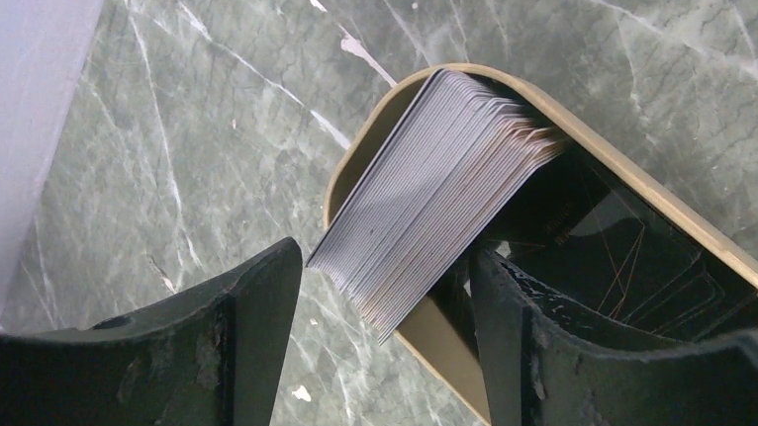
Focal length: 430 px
To line up with the beige oblong tray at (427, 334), the gripper must shift right.
